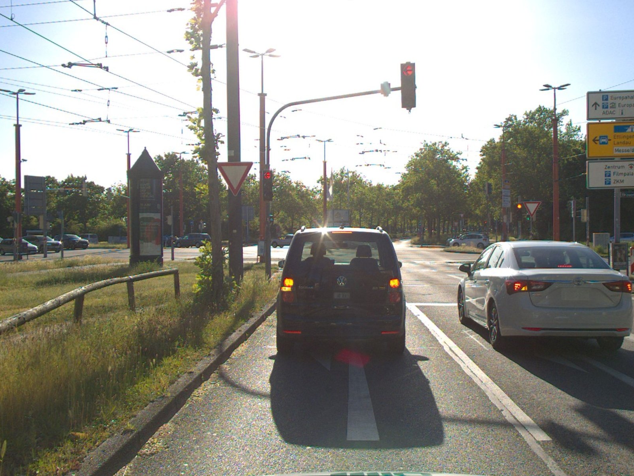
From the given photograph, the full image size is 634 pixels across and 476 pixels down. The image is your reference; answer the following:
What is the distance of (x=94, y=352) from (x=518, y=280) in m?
5.20

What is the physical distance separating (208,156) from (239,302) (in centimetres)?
279

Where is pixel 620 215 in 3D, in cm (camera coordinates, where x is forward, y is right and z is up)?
(7082, 3427, 236)

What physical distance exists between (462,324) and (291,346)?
4126 mm

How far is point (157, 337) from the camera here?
7.82m

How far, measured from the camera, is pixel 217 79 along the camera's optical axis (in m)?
12.5

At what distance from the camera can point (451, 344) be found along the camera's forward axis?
9.01m

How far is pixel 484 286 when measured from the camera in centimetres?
960

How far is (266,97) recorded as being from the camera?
40355 millimetres

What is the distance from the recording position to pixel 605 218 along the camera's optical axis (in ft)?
235

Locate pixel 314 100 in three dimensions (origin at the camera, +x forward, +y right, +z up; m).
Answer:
(17.74, -0.07, 3.63)

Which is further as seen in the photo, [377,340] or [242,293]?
[242,293]

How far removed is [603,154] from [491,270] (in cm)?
1474

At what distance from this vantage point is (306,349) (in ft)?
27.6

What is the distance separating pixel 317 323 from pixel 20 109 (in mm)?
50550

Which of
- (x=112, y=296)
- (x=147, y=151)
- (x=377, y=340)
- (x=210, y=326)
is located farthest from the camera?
(x=147, y=151)

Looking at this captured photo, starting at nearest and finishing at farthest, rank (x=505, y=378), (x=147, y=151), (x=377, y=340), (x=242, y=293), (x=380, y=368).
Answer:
(x=505, y=378)
(x=380, y=368)
(x=377, y=340)
(x=242, y=293)
(x=147, y=151)

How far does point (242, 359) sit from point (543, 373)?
3.63 m

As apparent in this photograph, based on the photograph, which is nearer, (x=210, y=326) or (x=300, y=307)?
(x=300, y=307)

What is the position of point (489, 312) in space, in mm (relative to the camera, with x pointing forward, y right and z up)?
(9371, 2551, -1049)

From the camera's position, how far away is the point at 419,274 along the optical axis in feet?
90.1

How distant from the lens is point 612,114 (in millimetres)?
21843

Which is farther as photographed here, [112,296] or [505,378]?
[112,296]
